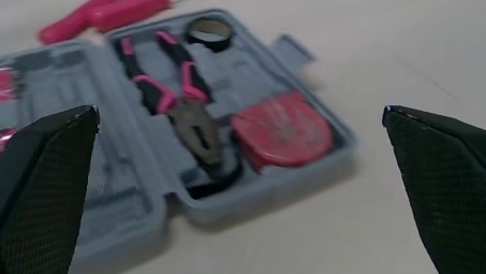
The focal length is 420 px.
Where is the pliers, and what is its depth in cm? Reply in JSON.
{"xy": [196, 129], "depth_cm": 27.5}
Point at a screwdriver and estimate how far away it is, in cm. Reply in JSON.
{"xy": [113, 16], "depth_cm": 40.2}
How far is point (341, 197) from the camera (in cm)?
25.2
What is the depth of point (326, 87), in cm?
33.1
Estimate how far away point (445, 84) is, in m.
0.336
